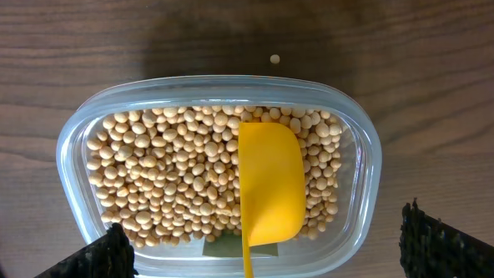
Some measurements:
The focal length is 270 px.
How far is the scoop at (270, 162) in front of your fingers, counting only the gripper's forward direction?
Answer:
1.7 in
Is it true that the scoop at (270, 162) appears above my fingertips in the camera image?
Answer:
yes
